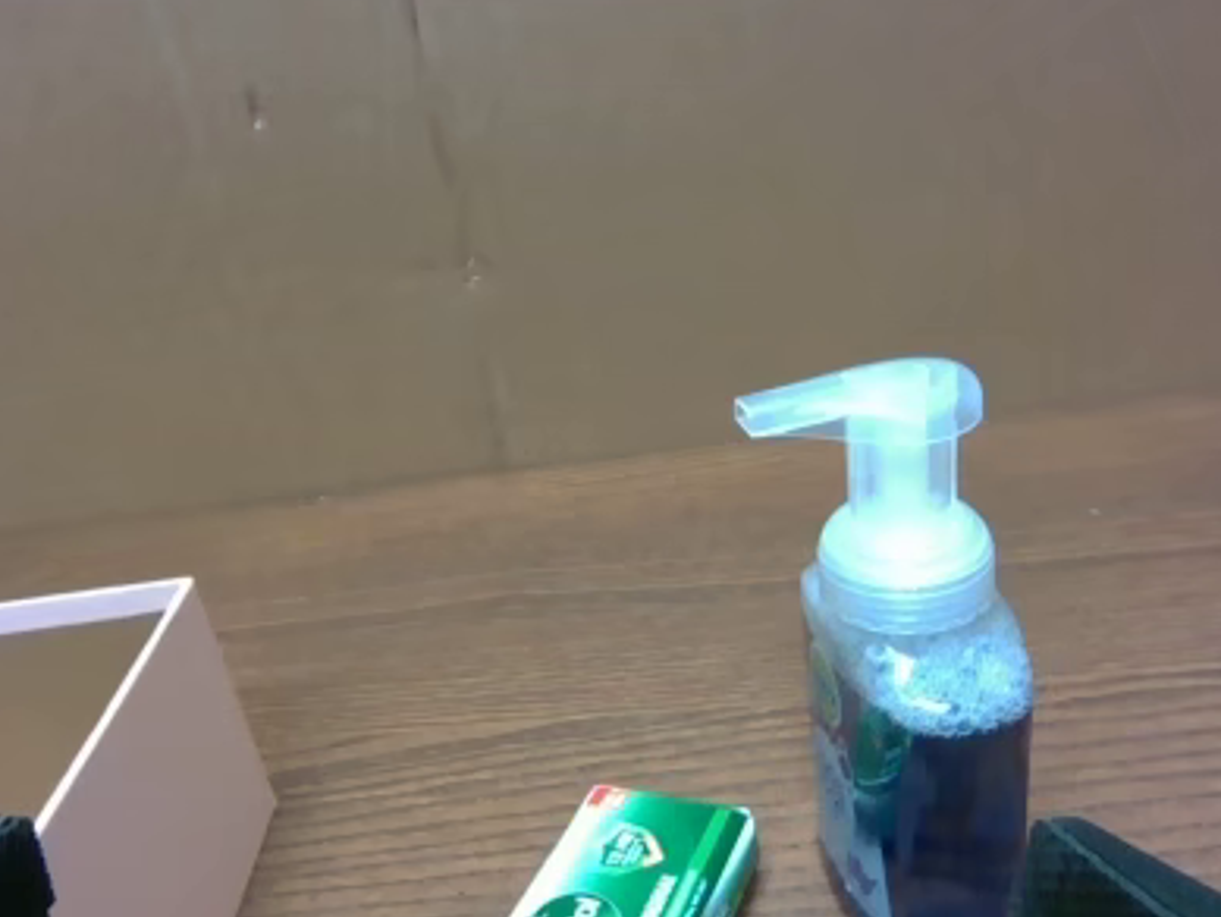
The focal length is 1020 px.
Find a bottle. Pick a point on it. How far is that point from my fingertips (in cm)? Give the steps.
Where the fingertips would meet: pixel (513, 878), depth: about 9.5 cm
Bottle: pixel (911, 629), depth: about 23.4 cm
Forward = object depth - fingertip depth = 23.4 - 9.5 = 13.9 cm
Right of the fingertips: about 9.2 cm
Down from the fingertips: about -0.6 cm
Total distance = sqrt(forward^2 + right^2 + down^2) = sqrt(13.9^2 + 9.2^2 + (-0.6)^2) = 16.7 cm
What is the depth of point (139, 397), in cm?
64.8
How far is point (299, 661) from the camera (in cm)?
48.8
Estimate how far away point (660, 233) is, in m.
0.565
